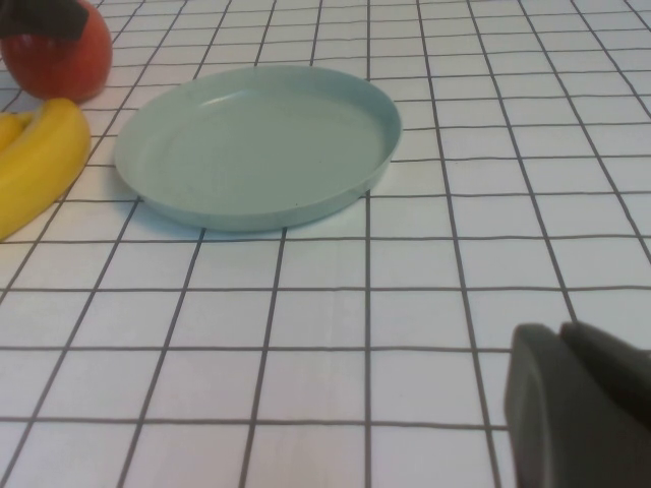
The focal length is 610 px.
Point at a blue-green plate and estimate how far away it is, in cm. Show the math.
Pixel: (254, 143)
Opposite edges: (114, 155), (399, 142)
Size in pixels = sqrt((399 - 114)^2 + (155 - 142)^2) = 285 px
True size ≈ 18.2 cm
Depth = focal length * true size / size in pixels = 610 * 18.2 / 285 = 39.0 cm
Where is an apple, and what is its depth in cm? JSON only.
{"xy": [61, 55], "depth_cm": 42.4}
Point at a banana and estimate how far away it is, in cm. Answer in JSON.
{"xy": [41, 162], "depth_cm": 36.7}
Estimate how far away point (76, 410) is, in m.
0.27
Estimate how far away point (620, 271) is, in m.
0.32
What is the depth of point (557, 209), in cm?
35.5
